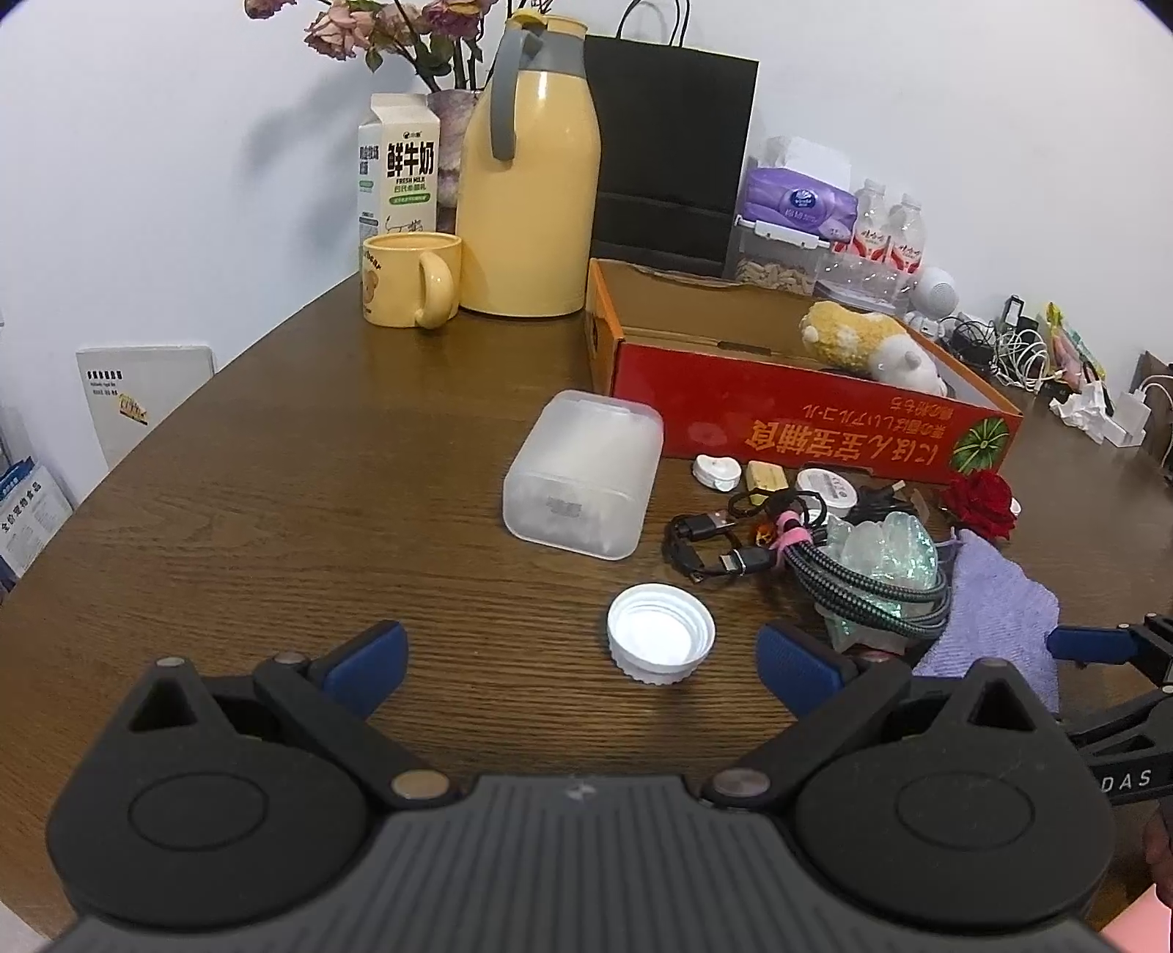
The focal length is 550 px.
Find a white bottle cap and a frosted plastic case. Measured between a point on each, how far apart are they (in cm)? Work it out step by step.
White bottle cap: at (661, 630), depth ~ 20.1 cm
Frosted plastic case: at (580, 478), depth ~ 23.4 cm
Gap in the image plane ~ 6.6 cm
Depth gap = 23.4 - 20.1 = 3.3 cm
Distance = sqrt(gap in the image plane**2 + depth gap**2) = sqrt(6.6**2 + 3.3**2) = 7.4 cm
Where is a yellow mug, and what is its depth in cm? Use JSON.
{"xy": [409, 269], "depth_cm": 43.5}
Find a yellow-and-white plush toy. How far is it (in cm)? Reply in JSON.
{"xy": [873, 345], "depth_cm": 40.6}
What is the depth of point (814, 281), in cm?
59.3
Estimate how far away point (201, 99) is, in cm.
53.7
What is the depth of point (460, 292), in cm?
50.9
